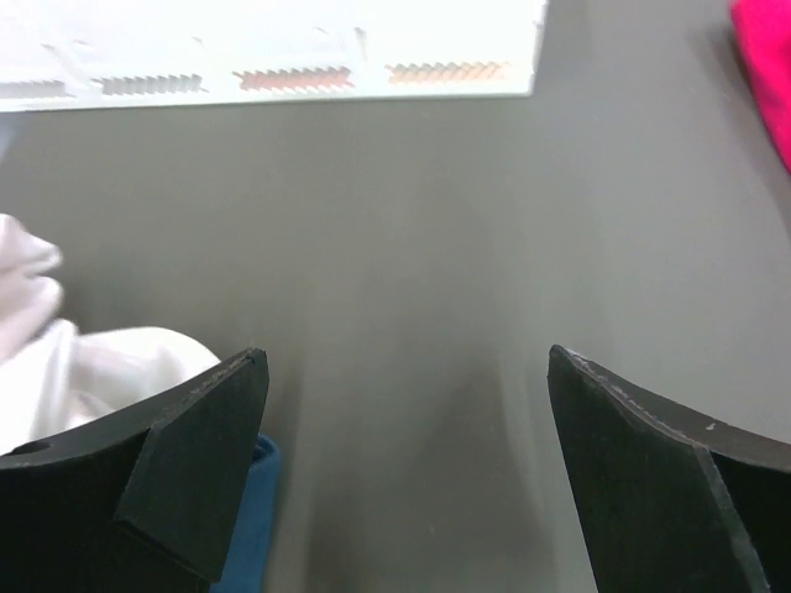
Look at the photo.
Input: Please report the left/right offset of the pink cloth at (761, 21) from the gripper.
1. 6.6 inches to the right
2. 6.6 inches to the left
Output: 1. 6.6 inches to the right
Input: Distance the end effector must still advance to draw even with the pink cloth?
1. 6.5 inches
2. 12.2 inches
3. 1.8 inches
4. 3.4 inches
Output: 1. 6.5 inches
